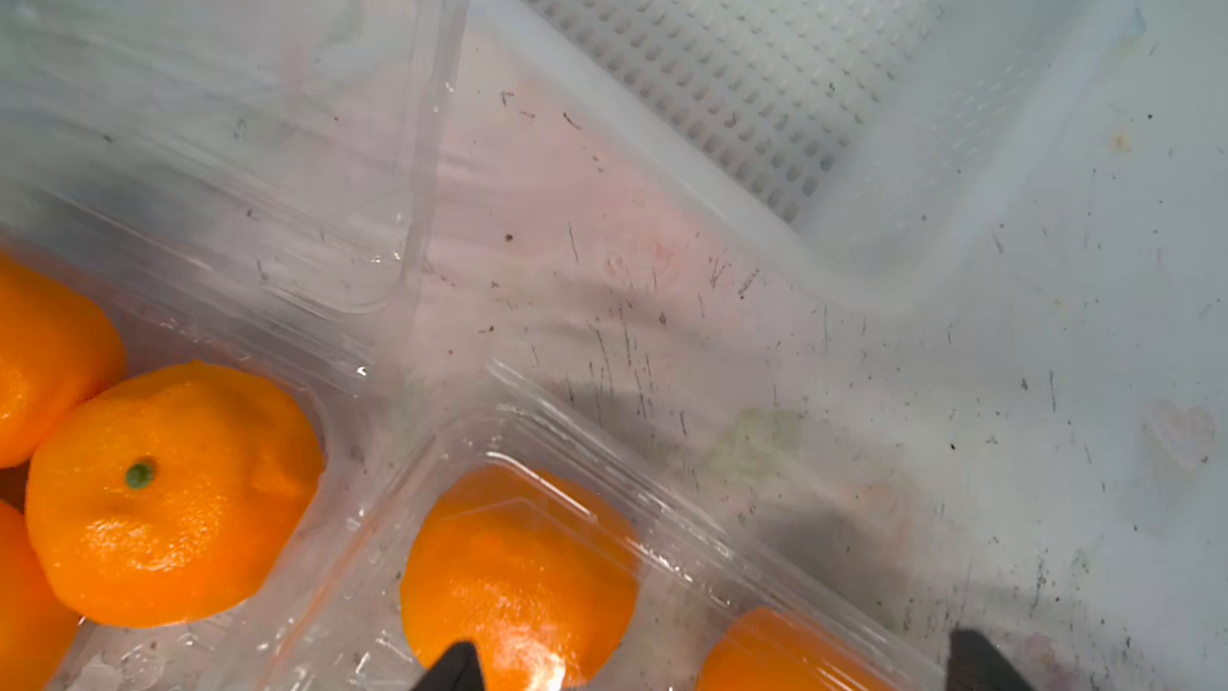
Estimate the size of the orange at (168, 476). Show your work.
Physical span ≈ 7.3 cm
Opposite edges: (124, 381), (229, 607)
Apparent span = √((229 − 124)² + (607 − 381)²) = 249 px
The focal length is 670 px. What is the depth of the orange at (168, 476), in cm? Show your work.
Distance = focal length × physical span ÷ apparent span = 670 × 7.3 ÷ 249 = 19.6 cm
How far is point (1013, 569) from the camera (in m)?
0.300
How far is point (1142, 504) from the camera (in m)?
0.320
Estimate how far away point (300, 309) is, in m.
0.274
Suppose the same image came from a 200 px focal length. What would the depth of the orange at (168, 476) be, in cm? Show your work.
Distance = focal length × physical span ÷ apparent span = 200 × 7.3 ÷ 249 = 5.9 cm
